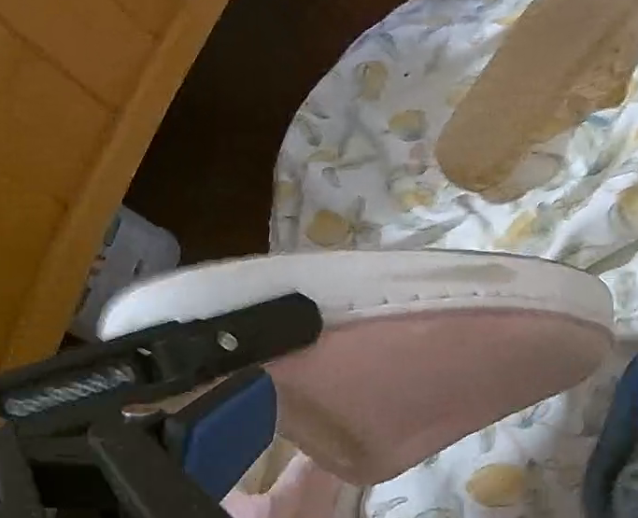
Input: what depth is the spot at pixel (92, 205) at
Measure in centimeters. Use a full sentence.
Output: The estimated depth of the spot at pixel (92, 205) from the camera is 50.1 centimetres.
Input: So which is further, the spot at pixel (92, 138) or the spot at pixel (594, 258)? Use a full sentence.
Output: When the spot at pixel (92, 138) and the spot at pixel (594, 258) are compared by camera distance, the farther is the spot at pixel (92, 138).
Input: Identify whichever of the spot at pixel (49, 471) and the spot at pixel (535, 64) lies farther from the camera. Use a full sentence.
Output: Out of the spot at pixel (49, 471) and the spot at pixel (535, 64), the one further from the camera is the spot at pixel (535, 64).
Input: Work out how far the spot at pixel (51, 116) is from the camera's viewpoint. Measure in centimeters. Use a full sentence.
Output: From where the picture was taken, the spot at pixel (51, 116) is about 47.8 centimetres away.
